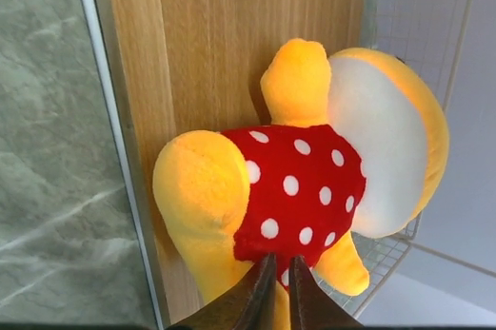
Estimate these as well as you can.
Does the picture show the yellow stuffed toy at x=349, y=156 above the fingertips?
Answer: Yes.
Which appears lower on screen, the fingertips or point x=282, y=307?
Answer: Point x=282, y=307.
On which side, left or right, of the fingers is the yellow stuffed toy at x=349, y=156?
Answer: Right.
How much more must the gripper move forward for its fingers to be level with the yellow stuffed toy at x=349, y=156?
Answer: Roughly 2.3 in.
